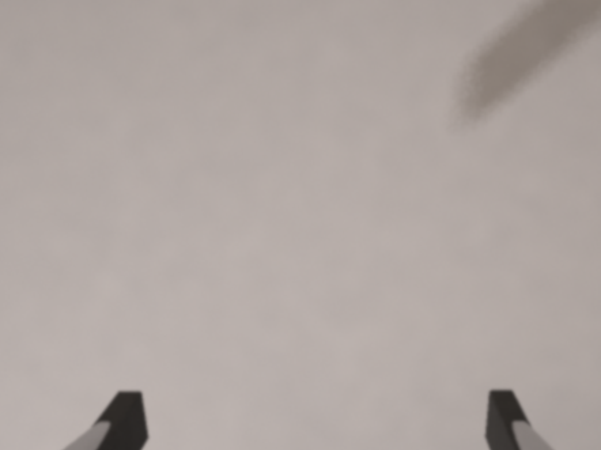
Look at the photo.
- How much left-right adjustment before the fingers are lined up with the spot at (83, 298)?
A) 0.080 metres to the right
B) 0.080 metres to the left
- B
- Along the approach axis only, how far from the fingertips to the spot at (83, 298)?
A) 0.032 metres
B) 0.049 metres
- B
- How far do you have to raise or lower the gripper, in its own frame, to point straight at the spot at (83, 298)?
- 0.013 metres up.
